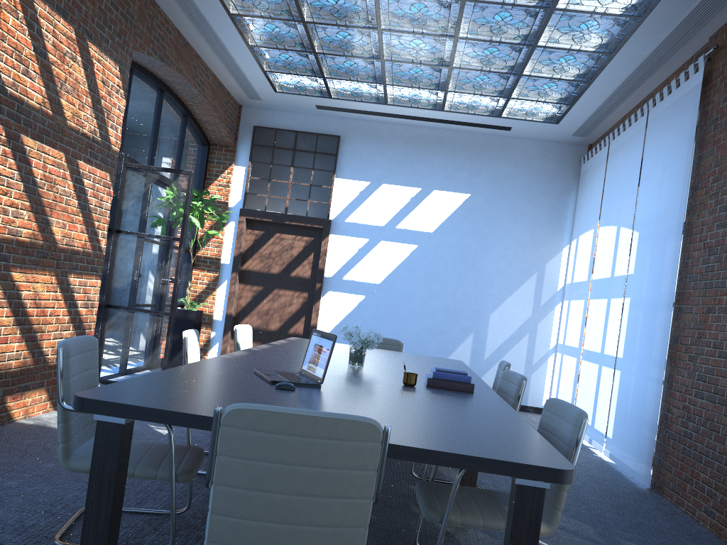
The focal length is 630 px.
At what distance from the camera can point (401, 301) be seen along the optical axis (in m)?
9.38

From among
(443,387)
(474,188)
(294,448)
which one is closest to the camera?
(294,448)

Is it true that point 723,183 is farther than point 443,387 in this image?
Yes

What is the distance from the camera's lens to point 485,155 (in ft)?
30.6

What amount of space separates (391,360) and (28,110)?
338 centimetres

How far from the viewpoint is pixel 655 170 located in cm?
619

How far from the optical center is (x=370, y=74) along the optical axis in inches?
299

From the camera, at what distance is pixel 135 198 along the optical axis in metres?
6.99

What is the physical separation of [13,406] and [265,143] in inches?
228

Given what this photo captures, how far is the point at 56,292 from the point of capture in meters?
5.20

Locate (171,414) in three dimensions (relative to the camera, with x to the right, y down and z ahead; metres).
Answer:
(-0.67, 0.41, 2.21)

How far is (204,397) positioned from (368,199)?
7.17 metres

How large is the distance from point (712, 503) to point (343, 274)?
599 cm

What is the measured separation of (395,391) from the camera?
350cm

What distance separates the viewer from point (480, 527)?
2806 mm

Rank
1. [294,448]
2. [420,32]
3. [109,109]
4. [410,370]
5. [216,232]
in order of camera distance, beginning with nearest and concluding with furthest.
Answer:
[294,448] → [410,370] → [109,109] → [420,32] → [216,232]

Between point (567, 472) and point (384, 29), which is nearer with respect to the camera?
point (567, 472)

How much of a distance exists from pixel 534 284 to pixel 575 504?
498cm

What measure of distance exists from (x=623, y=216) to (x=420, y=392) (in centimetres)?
446

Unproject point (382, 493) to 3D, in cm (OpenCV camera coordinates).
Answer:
(13, 134, 430)

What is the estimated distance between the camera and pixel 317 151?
9.46 metres

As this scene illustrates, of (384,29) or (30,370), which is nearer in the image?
(30,370)

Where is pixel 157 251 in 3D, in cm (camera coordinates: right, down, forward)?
(-227, -51, 696)
